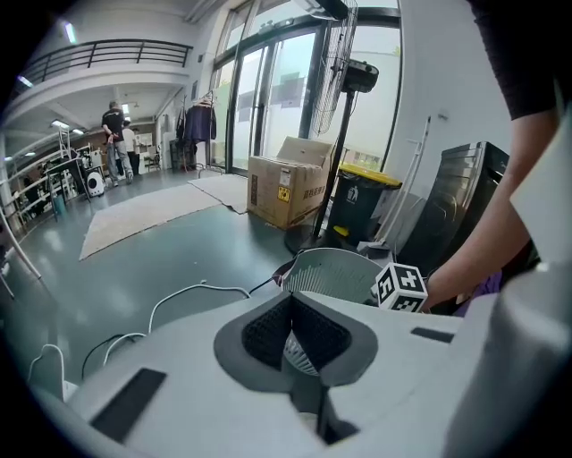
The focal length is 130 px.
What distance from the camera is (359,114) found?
108.5 cm

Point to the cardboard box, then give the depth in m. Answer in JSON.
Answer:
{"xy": [286, 191], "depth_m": 0.872}

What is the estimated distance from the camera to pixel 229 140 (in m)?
2.20

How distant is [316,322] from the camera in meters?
0.07

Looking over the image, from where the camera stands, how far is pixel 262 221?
108.5 cm

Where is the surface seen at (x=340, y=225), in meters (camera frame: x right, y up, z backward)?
(0.428, -0.003, -1.052)

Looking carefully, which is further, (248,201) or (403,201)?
(248,201)

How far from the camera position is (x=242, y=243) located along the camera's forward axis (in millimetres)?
818

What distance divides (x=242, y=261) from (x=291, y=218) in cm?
47.0

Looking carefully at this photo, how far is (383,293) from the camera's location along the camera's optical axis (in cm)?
19.2

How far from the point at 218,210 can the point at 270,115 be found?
159.6 cm

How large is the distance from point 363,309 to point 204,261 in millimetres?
769

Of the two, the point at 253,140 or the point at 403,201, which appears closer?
the point at 403,201

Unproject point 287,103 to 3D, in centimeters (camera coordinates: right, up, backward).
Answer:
(-0.8, 162.9, -144.2)

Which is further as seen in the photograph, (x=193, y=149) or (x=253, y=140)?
(x=193, y=149)

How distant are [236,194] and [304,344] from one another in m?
1.62

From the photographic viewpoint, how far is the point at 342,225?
1033mm

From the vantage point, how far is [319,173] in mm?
1037
